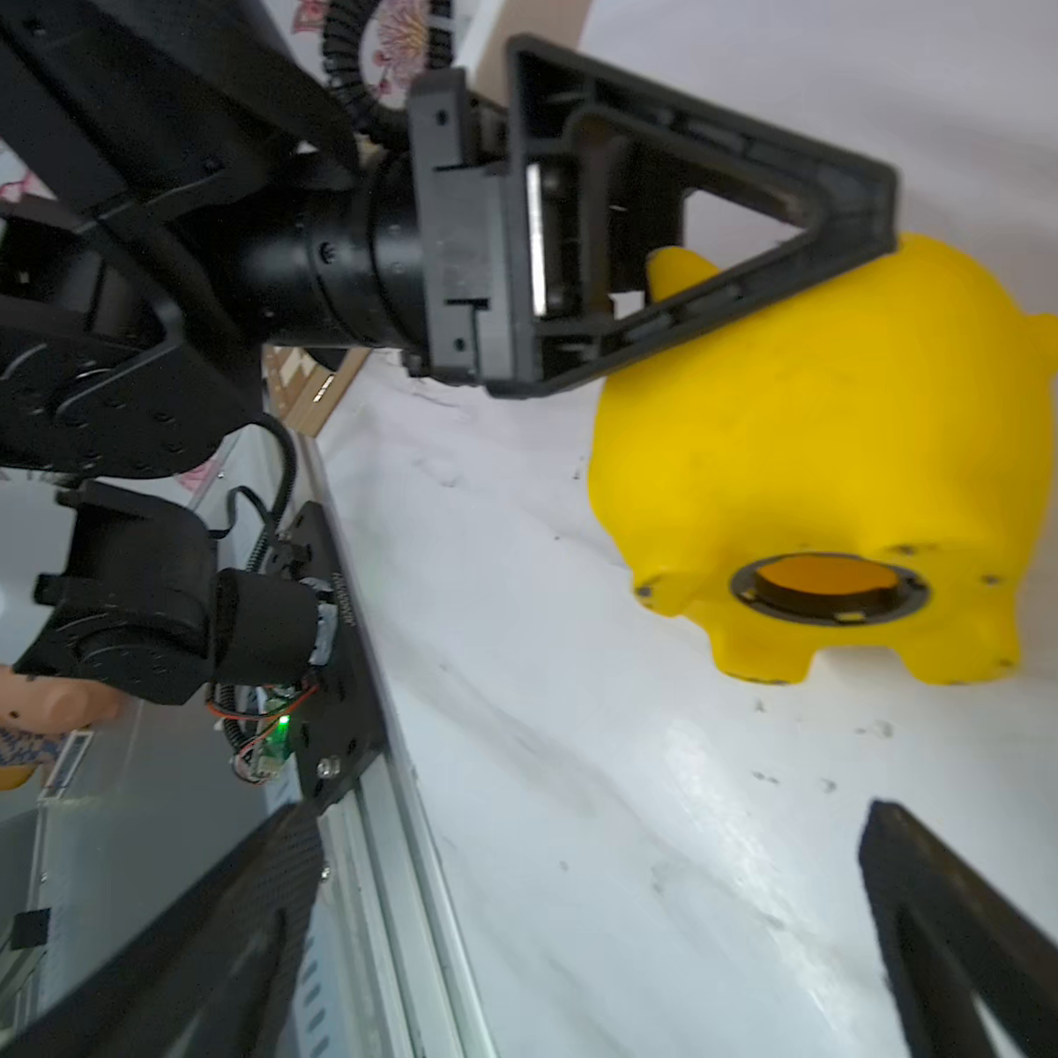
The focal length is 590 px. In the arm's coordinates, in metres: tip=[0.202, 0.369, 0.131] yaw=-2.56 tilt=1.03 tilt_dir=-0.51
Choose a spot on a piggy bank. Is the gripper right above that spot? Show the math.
Piggy bank: pixel (819, 479)
Where the gripper would land: (822, 814)
Gap right in the image ≈ 0.037 m
Gap up in the image ≈ 0.060 m
Image right, in the arm's axes = (cos(yaw), sin(yaw)) = (cos(-2.56), sin(-2.56)) = (-0.836, -0.549)
Image up, in the arm's axes = (-sin(yaw), cos(yaw)) = (0.549, -0.836)
Move = gap right × image right + gap up × image up = 0.037 × (-0.836, -0.549) + 0.060 × (0.549, -0.836) = (0.002, -0.070) m
New position = tip + move = (0.202, 0.369) + (0.002, -0.070) = (0.204, 0.299) m
Distance to move = √(0.002² + (-0.070)²) = 0.070 m
Lined up (within 0.02 m)? 0.070 ≥ 0.02, so no
